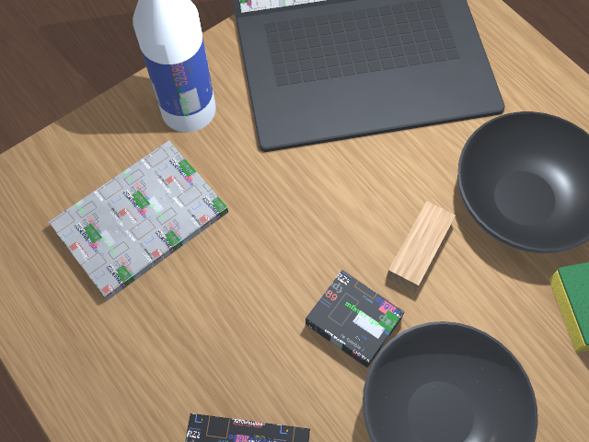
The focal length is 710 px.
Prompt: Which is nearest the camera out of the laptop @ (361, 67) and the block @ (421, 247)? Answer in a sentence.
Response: Measured from the camera, the closer of the laptop @ (361, 67) and the block @ (421, 247) is the block.

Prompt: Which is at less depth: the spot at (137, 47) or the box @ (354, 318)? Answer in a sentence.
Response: Of the two, the spot at (137, 47) and the box @ (354, 318), the one nearest the camera is the box @ (354, 318).

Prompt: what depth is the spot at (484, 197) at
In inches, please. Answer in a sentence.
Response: The z-distance from the camera to the spot at (484, 197) is 36.2 inches.

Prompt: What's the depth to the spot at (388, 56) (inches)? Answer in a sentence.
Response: The distance between the lens and the spot at (388, 56) is 39.6 inches.

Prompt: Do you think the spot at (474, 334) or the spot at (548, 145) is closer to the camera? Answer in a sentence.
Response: Of the spot at (474, 334) and the spot at (548, 145), the shallower in depth is the spot at (474, 334).

